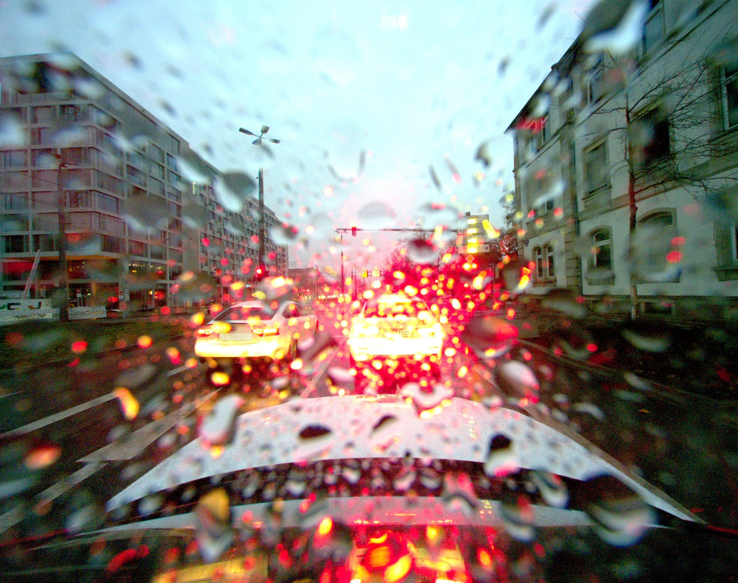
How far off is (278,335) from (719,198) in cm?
1222

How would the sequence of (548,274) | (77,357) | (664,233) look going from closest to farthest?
(77,357) → (664,233) → (548,274)

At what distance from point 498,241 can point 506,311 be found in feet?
13.1

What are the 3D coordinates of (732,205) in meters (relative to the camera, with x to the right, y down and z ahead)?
(9.91, -2.32, 7.65)

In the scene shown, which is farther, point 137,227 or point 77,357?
point 137,227

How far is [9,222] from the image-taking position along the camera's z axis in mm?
40343

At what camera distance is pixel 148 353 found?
748 centimetres

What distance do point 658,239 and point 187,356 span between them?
14.5m

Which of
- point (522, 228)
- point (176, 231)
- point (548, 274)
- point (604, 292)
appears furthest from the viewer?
point (176, 231)

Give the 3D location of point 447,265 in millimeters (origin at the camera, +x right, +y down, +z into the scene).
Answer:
(4402, -1461, 16666)

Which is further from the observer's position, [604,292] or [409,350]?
[604,292]

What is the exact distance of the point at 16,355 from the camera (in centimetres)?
748

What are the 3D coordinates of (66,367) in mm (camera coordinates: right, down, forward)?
(-6811, 1690, 6119)

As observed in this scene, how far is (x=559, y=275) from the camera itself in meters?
14.4

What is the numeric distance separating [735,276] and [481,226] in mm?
9881

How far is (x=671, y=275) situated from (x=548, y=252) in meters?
6.81

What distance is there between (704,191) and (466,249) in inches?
363

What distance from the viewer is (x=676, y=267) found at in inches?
352

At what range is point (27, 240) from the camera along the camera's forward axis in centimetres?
4019

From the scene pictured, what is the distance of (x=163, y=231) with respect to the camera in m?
52.7

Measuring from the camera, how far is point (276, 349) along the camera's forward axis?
5.35 meters

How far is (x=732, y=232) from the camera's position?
7.63 meters
